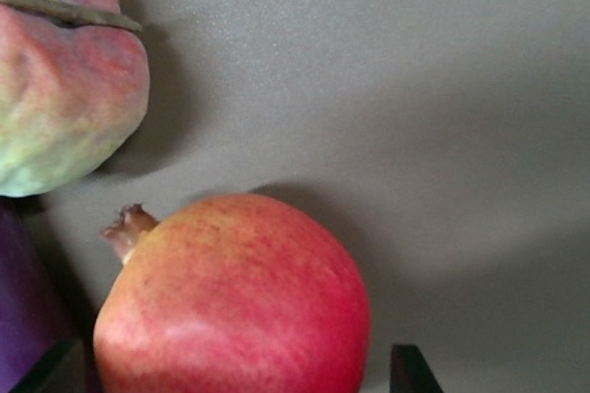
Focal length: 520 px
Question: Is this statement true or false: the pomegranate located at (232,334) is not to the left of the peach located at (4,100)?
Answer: true

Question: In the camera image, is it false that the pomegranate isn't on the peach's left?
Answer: no

